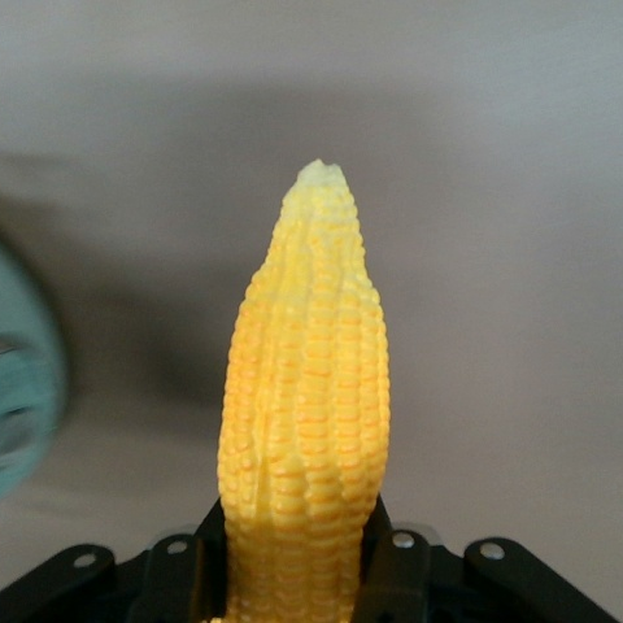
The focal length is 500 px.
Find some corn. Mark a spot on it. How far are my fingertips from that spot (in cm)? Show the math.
Where the fingertips would meet: pixel (303, 496), depth ≈ 16.4 cm
Corn: pixel (303, 447), depth ≈ 11.4 cm
Forward = object depth - fingertip depth = 11.4 - 16.4 = -5.0 cm
Right of the fingertips ≈ 0.3 cm
Down from the fingertips ≈ -2.9 cm
Distance = √(forward² + right² + down²) = √((-5.0)² + 0.3² + (-2.9)²) = 5.8 cm
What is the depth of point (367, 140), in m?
0.29
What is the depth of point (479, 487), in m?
0.37
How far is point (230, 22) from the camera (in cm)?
27.9
